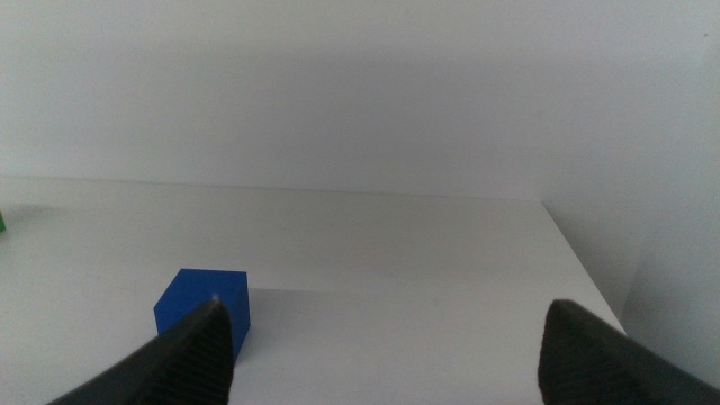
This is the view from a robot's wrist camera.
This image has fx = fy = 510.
lens-to-blue cube near (200, 287) distance (mm):
371
d(the blue cube near (200, 287), the surface at (358, 98)) (mm):
326
farther one between the surface at (158, 155) and the surface at (533, 273):
surface at (158, 155)
the surface at (37, 236) distance from viewpoint (mm):
532
depth to the surface at (51, 258) (mm):
495
the surface at (180, 115)–the surface at (386, 131) distance (mm):
255
the surface at (386, 131) distance to camera (mm):
626
distance camera to the surface at (180, 115) (mm):
630
